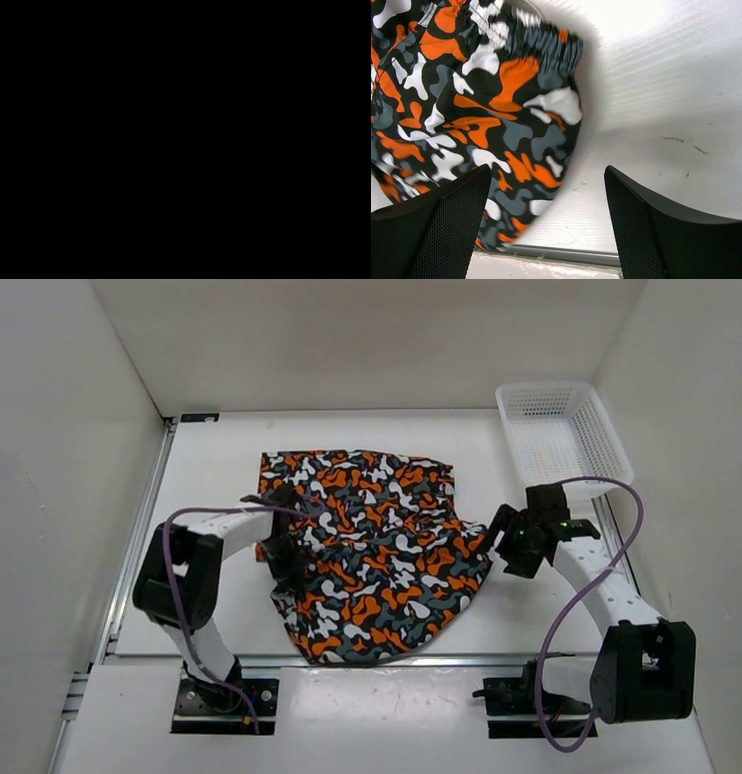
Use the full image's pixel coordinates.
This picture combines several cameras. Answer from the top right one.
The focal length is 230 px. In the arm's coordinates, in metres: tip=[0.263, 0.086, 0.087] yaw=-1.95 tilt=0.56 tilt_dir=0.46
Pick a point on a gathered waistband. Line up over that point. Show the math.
Gathered waistband: at (548, 52)
Spot straight below the gripper: (574, 135)
Offset right in the image ~ -0.018 m
Offset up in the image ~ 0.065 m
Image right, in the arm's axes = (cos(yaw), sin(yaw)) = (cos(-1.95), sin(-1.95)) = (-0.370, -0.929)
Image up, in the arm's axes = (-sin(yaw), cos(yaw)) = (0.929, -0.370)
Move = offset right * image right + offset up * image up = -0.018 * (-0.370, -0.929) + 0.065 * (0.929, -0.370) = (0.067, -0.007) m
Goal = tip + move = (0.263, 0.086) + (0.067, -0.007) = (0.330, 0.079) m
Length of the move = sqrt(0.067**2 + (-0.007)**2) = 0.067 m
Lined up to begin with (within 0.02 m)? 0.067 >= 0.02, so no
